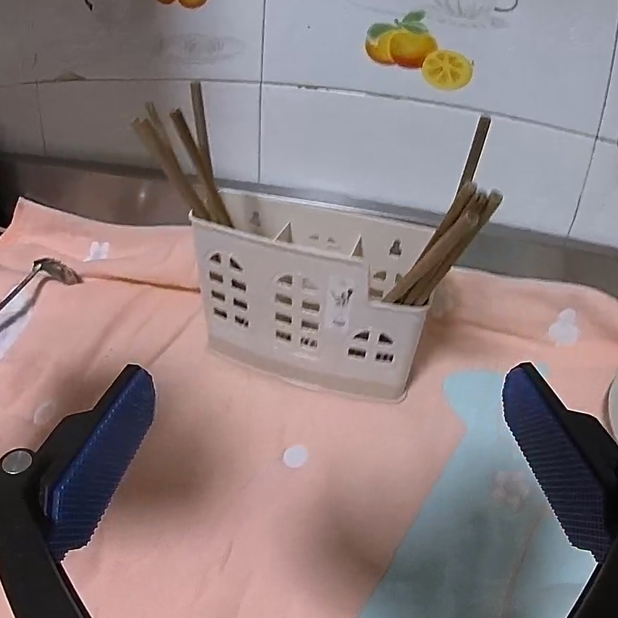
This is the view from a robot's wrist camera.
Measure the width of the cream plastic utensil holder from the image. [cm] around 18.4 cm
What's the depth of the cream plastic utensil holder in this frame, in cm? around 32.6 cm
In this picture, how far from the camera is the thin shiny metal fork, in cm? around 43.6 cm
